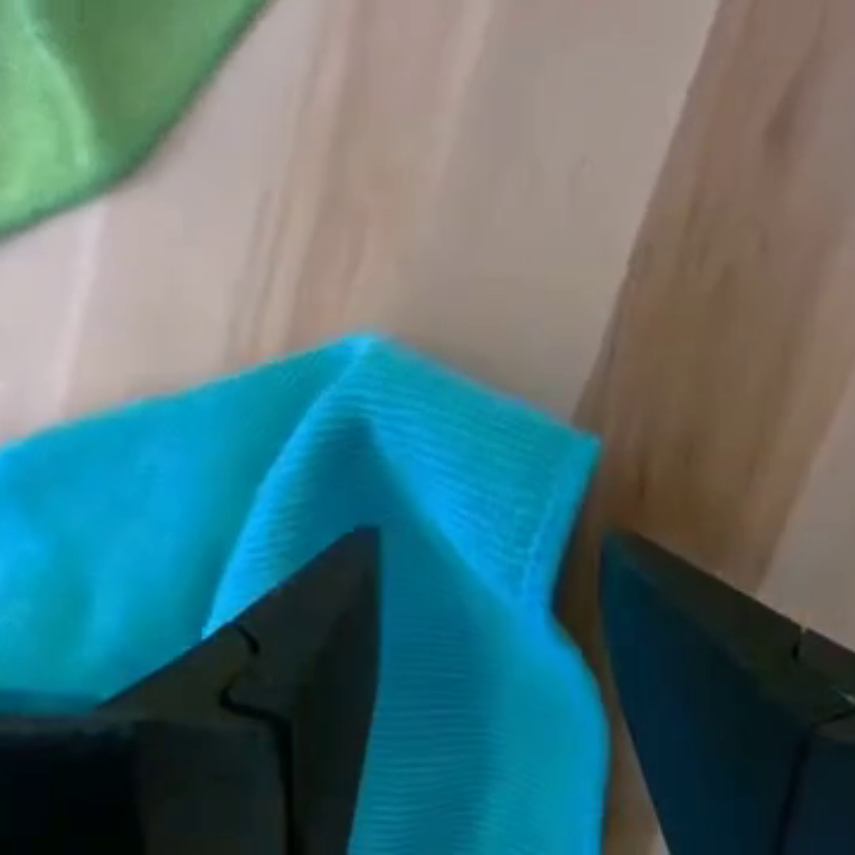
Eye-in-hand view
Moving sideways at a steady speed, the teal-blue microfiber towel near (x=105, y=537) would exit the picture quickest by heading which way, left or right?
left

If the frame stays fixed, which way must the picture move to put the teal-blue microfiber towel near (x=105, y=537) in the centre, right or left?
right

